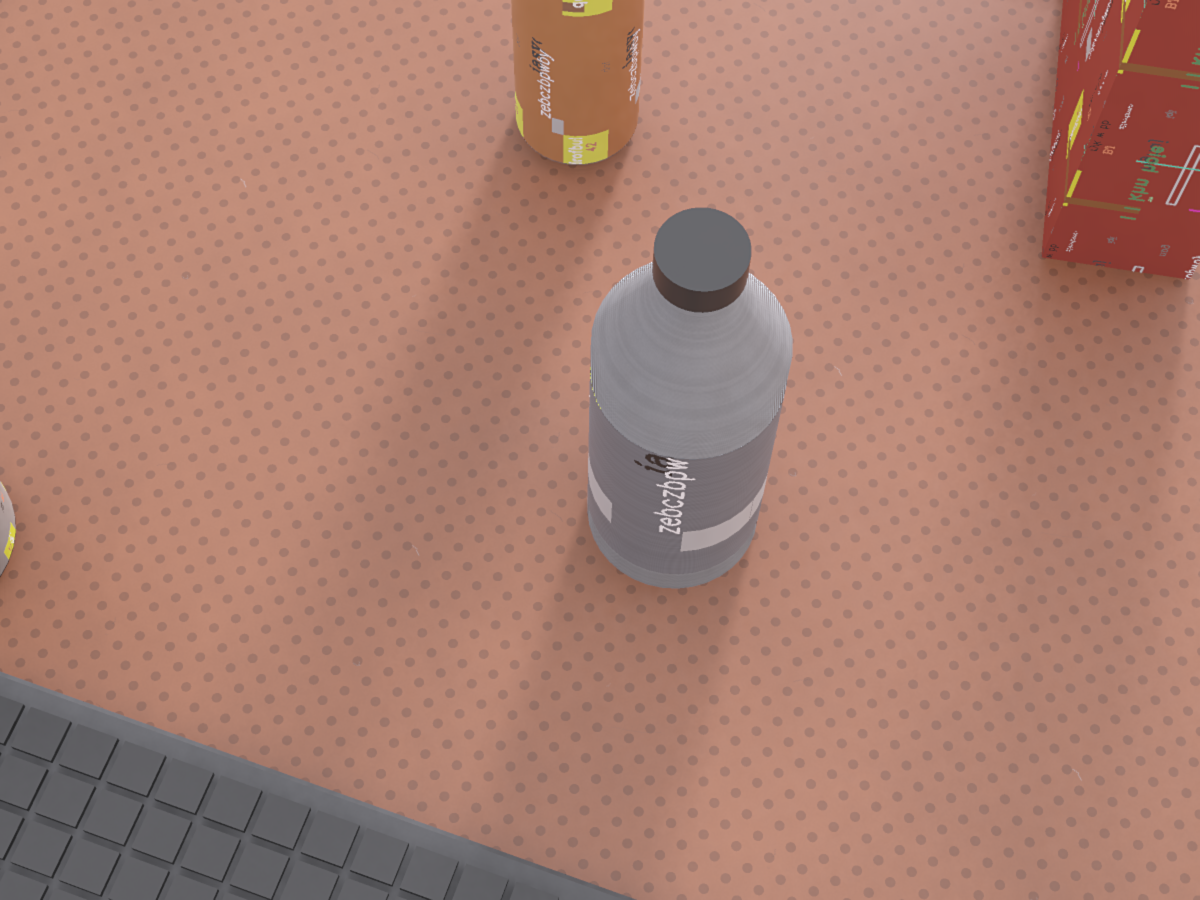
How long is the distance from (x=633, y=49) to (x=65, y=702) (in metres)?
0.336

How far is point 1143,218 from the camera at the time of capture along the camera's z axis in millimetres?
795

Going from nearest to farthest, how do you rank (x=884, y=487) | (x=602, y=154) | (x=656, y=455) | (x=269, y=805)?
(x=656, y=455) < (x=269, y=805) < (x=884, y=487) < (x=602, y=154)

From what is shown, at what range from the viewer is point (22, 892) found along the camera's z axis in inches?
27.36

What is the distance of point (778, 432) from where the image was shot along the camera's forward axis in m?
0.796

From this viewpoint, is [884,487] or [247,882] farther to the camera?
[884,487]

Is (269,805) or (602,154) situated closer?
(269,805)

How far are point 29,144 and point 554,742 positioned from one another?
0.350 metres

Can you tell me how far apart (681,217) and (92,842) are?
31.1 centimetres

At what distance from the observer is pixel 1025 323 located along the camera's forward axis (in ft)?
2.688

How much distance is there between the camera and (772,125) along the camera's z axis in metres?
0.860

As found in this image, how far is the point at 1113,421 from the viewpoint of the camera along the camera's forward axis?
800 mm

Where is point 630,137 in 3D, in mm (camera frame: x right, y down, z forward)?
(13, -134, 850)

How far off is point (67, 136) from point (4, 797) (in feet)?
0.975

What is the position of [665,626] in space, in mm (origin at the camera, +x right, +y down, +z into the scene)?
(25, 68, 759)

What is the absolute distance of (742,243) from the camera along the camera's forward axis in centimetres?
60.5

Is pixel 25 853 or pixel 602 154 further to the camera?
pixel 602 154

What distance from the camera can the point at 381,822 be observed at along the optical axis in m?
0.711

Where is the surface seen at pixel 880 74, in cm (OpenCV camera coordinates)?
(12.4, -16.6, 87.3)

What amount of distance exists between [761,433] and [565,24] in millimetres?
195

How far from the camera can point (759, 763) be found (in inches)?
28.99

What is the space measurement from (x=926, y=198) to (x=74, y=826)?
43.0 cm

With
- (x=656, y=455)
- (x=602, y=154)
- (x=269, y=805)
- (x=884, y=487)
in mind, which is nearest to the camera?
(x=656, y=455)
